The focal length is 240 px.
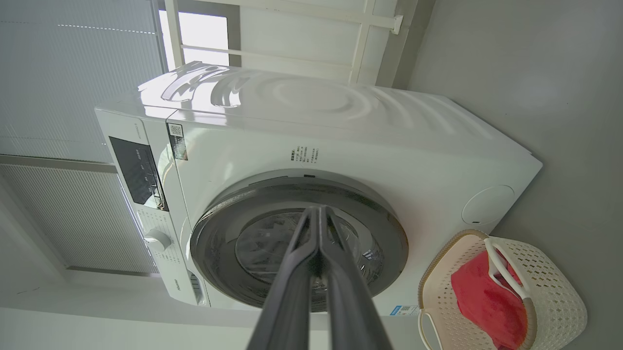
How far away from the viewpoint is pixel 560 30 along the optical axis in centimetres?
41.9

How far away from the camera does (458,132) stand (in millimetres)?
470

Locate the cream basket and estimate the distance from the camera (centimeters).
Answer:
[559, 296], 31.5 centimeters

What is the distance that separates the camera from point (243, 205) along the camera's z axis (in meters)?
0.42

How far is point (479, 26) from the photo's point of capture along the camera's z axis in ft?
2.17

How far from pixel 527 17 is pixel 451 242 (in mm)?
529

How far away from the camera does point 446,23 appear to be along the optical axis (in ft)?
2.71

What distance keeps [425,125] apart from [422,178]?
0.13 meters

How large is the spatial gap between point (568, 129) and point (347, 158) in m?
0.40

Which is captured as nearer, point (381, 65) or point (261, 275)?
point (261, 275)

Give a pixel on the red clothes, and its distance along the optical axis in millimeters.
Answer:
(482, 296), 399 millimeters

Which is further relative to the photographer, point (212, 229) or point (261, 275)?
point (261, 275)

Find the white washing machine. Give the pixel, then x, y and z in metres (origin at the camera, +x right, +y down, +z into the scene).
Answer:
(370, 145), at (0.103, -0.046, 0.394)

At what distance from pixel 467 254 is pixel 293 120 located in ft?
1.48

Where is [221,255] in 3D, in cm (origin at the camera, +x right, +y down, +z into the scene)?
(-19.2, 18.2, 52.5)

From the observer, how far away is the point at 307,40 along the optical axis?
106.2cm

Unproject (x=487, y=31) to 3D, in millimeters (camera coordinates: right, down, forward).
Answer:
(489, -387, 626)

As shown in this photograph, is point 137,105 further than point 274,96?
No

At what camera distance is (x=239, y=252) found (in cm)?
54.3

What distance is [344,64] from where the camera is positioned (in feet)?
3.68
